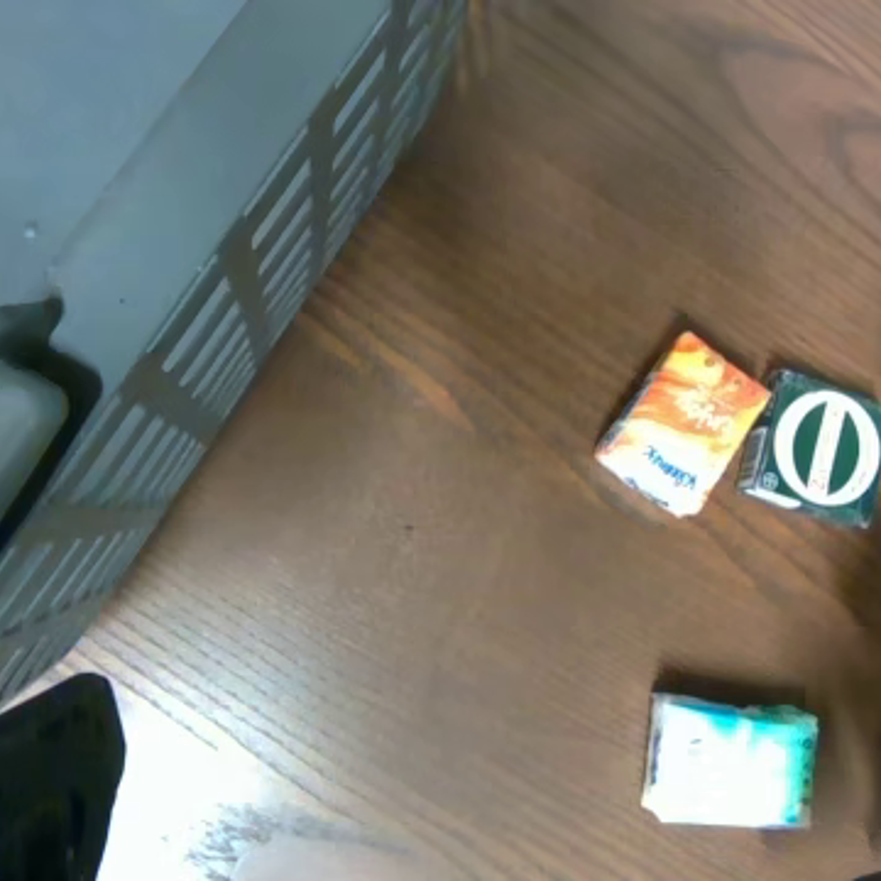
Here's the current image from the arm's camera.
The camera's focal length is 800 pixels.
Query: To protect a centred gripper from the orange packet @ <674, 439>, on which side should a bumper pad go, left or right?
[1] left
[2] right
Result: 2
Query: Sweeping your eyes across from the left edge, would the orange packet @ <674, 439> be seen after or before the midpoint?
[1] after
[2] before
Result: 1
